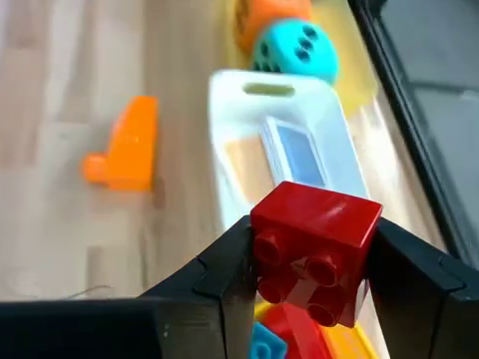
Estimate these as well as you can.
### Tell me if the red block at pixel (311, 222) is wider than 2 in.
No

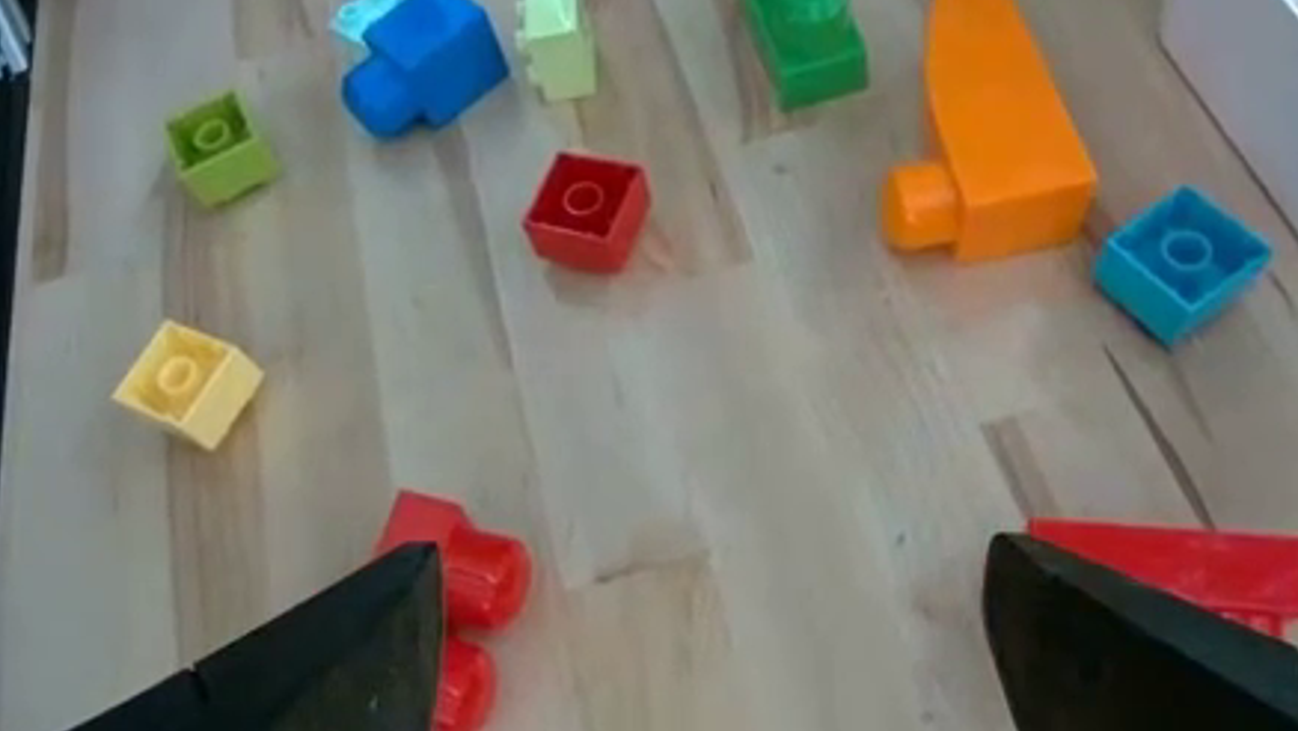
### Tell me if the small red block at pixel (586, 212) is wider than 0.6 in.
Yes

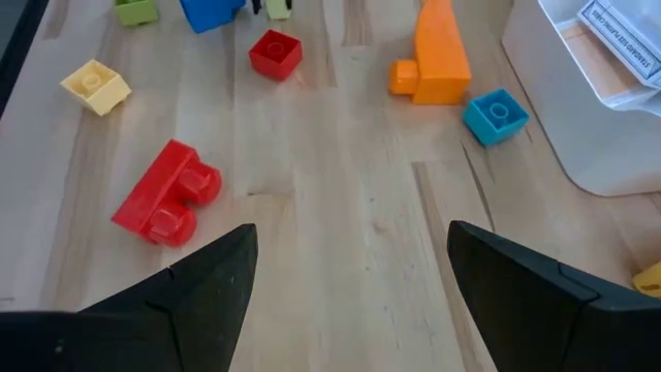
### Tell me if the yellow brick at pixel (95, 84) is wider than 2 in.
No

